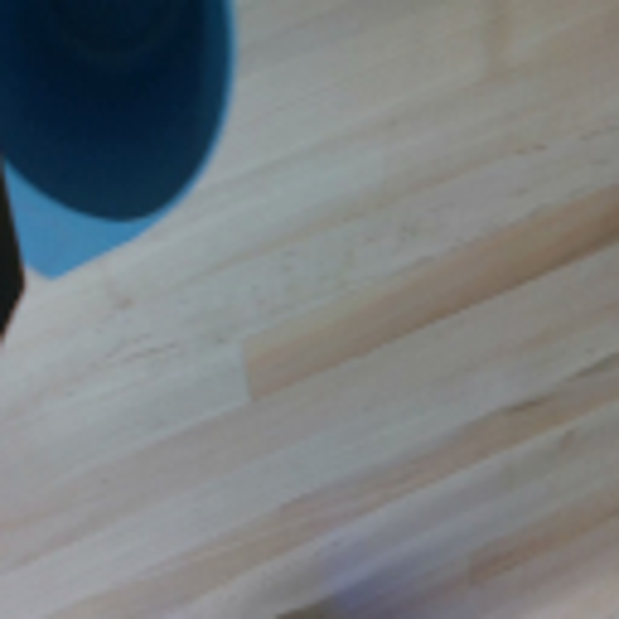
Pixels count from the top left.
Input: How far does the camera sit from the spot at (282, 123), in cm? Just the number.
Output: 30.1
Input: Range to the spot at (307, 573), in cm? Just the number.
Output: 44.1
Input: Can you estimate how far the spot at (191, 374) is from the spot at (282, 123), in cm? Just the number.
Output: 12.2
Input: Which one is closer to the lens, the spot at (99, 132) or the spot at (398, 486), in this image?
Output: spot at (99, 132)
